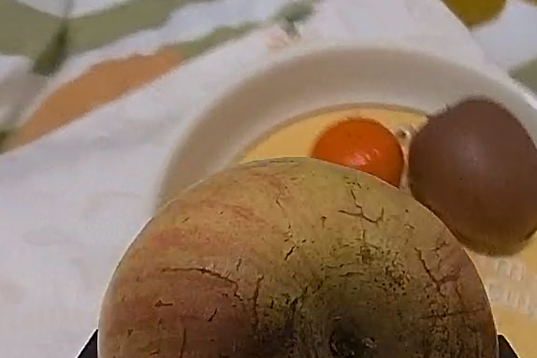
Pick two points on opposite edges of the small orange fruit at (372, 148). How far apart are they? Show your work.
Physical span ≈ 3.3 cm
Edge pixels: (324, 132), (403, 159)
Span in pixels = √((403 − 324)² + (159 − 132)²) = 83 px
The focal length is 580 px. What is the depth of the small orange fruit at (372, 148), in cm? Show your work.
Distance from the camera = focal length × physical span / span in pixels = 580 × 3.3 / 83 = 23.1 cm
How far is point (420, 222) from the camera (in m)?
0.09
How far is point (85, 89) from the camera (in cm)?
45.2
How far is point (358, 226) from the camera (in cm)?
8.6
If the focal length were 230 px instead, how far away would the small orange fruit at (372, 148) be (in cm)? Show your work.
Distance from the camera = focal length × physical span / span in pixels = 230 × 3.3 / 83 = 9.1 cm
